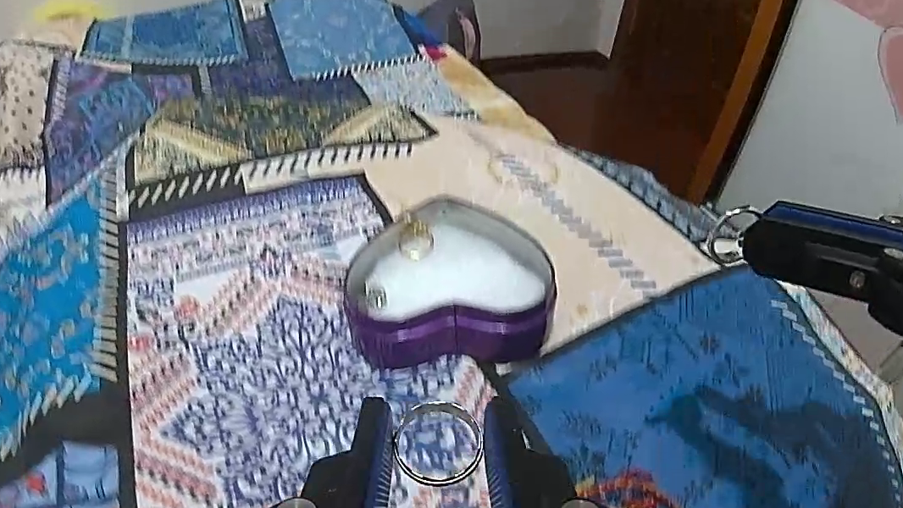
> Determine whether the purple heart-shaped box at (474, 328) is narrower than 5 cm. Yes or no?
No.
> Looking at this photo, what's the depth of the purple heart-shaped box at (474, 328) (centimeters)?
23.6 cm.
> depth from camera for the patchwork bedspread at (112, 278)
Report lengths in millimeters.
267 mm.
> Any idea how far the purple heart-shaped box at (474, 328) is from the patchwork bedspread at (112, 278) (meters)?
0.215 m.
